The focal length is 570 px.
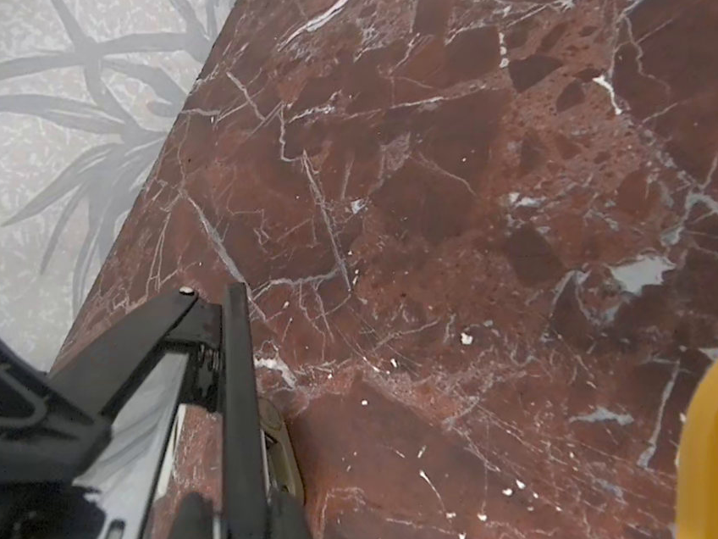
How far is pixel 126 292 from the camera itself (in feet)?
1.862

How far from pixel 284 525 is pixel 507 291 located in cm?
22.8

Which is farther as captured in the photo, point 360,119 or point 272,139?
point 272,139

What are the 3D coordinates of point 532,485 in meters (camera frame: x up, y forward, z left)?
(-0.078, 0.261, -0.064)

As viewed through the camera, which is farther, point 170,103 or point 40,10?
point 170,103

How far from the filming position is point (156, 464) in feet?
0.372

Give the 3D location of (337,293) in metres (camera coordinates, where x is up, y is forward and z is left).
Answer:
(-0.013, 0.370, 0.017)

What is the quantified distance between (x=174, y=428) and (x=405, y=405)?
19.9cm

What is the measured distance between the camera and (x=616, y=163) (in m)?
0.290

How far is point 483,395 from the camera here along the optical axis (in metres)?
0.287

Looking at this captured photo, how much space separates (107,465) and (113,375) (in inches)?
0.71

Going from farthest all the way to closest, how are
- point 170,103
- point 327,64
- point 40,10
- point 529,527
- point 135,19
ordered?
point 170,103 > point 135,19 > point 40,10 > point 327,64 > point 529,527

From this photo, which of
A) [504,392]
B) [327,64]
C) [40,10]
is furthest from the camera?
[40,10]

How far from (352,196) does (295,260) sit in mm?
59

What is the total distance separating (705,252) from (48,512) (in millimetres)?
246

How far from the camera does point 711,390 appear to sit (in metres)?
0.175

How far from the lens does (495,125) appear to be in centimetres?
34.3

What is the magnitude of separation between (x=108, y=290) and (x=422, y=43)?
1.342ft

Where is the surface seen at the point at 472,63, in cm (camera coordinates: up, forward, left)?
(12.3, 37.5, -6.8)

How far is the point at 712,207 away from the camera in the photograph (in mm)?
259

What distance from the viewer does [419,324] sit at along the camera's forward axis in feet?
1.063

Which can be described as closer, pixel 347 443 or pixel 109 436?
pixel 109 436

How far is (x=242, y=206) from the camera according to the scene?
48.5 centimetres
